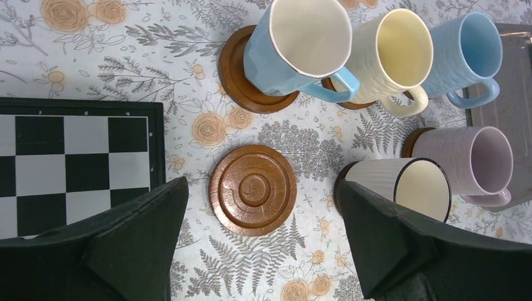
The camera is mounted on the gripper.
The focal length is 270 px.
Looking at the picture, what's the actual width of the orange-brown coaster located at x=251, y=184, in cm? It measures about 11 centimetres.
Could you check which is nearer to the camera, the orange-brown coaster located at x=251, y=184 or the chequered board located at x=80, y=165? The chequered board is in front.
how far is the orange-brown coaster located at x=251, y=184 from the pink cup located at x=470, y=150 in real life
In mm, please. Close to 278 millimetres.
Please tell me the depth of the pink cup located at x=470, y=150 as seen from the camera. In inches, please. Close to 13 inches.
